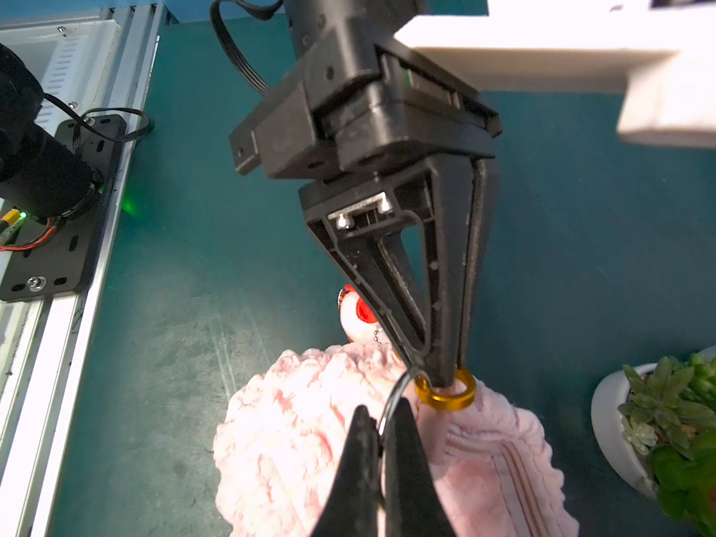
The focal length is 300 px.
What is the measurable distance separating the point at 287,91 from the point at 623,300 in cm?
32.1

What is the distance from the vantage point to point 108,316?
0.910ft

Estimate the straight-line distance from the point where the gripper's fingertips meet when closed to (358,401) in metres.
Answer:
0.07

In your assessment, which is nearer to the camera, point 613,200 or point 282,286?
point 282,286

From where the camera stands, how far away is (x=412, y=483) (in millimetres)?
66

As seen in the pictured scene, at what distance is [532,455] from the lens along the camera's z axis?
0.15 meters

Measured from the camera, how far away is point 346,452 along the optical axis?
75mm

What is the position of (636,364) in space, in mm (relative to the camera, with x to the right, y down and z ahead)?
(228, 73, 244)

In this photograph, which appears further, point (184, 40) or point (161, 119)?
point (184, 40)

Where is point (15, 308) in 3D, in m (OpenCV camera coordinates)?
(-0.307, 0.033, 0.279)

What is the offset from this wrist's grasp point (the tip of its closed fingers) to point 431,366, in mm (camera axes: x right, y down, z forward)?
(21, -12, 22)

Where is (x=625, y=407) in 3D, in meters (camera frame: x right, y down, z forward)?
(0.172, 0.083, 0.192)

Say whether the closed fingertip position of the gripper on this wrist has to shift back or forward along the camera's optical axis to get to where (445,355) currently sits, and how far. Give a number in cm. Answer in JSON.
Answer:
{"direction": "forward", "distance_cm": 1.9}

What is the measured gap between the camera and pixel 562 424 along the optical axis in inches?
9.08

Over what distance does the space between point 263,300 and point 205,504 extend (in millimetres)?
142

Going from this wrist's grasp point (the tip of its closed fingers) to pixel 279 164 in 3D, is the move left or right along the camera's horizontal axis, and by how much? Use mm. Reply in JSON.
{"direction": "left", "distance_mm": 31}

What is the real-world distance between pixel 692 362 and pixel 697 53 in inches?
8.34

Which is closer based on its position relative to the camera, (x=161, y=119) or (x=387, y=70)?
(x=387, y=70)

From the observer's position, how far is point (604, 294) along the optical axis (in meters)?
0.27

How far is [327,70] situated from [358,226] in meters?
0.05

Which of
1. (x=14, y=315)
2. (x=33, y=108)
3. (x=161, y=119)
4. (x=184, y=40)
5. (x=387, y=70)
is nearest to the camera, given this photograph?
(x=387, y=70)

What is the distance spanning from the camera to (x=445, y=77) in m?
0.09

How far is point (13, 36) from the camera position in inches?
16.97

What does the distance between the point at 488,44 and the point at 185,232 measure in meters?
0.31

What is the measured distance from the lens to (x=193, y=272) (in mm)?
290

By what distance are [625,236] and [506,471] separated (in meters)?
0.27

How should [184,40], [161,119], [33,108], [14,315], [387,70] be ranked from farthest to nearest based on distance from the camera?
[184,40] → [161,119] → [14,315] → [33,108] → [387,70]
